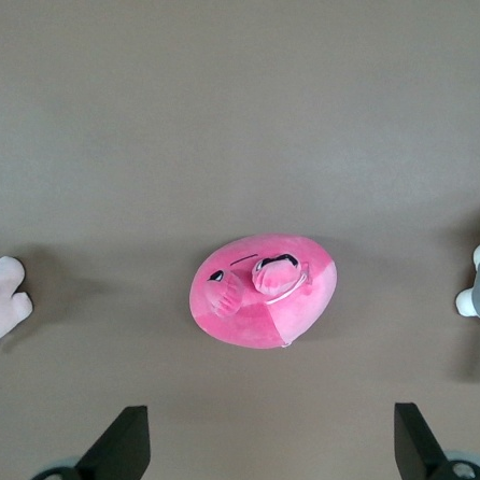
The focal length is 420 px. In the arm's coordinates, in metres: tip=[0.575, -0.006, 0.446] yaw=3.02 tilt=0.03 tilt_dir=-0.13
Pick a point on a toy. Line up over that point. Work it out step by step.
Toy: pixel (262, 290)
Going straight down, the gripper lands at: (294, 282)
Gap right in the image ≈ -0.032 m
Gap up in the image ≈ -0.002 m
Image right, in the arm's axes = (cos(yaw), sin(yaw)) = (cos(3.02), sin(3.02)) = (-0.993, 0.121)
Image up, in the arm's axes = (-sin(yaw), cos(yaw)) = (-0.121, -0.993)
Move = gap right * image right + gap up * image up = -0.032 * (-0.993, 0.121) + (-0.002) * (-0.121, -0.993) = (0.032, -0.002) m
New position = tip + move = (0.575, -0.006) + (0.032, -0.002) = (0.607, -0.008) m
Distance to move = sqrt(0.032^2 + (-0.002)^2) = 0.032 m
Lined up before the move (within 0.02 m)? 0.032 >= 0.02, so no
